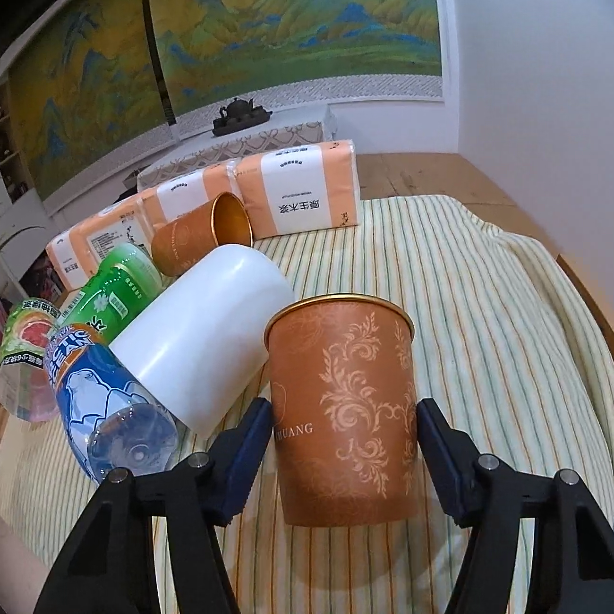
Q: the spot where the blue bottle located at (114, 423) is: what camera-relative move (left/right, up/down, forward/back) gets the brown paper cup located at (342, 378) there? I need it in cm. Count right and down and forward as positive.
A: [-10.4, +2.6, -0.1]
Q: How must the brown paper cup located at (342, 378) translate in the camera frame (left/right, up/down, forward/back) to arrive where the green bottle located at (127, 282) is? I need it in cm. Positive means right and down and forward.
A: [-18.0, -5.5, +9.5]
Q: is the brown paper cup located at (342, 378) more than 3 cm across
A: Yes
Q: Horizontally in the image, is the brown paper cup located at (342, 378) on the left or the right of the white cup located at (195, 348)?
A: right
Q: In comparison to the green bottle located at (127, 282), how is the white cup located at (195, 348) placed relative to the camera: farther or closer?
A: closer
